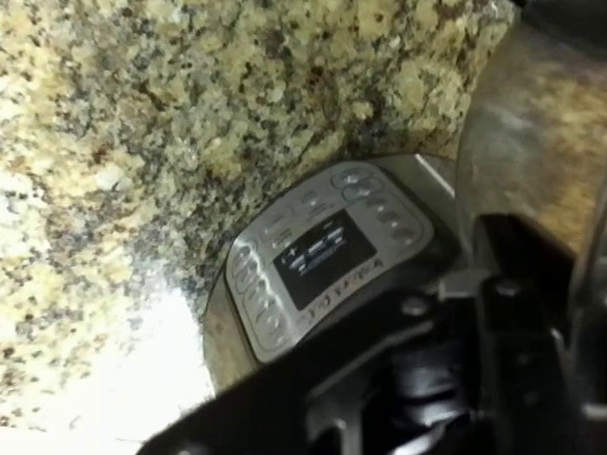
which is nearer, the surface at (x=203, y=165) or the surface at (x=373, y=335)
the surface at (x=373, y=335)
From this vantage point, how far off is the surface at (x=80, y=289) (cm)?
43.6 cm
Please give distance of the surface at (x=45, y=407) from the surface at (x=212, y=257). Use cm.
14.3 cm
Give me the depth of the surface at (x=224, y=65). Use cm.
39.7 cm
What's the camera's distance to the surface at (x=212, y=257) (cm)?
45.4 cm
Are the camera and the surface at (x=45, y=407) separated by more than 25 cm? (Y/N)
Y
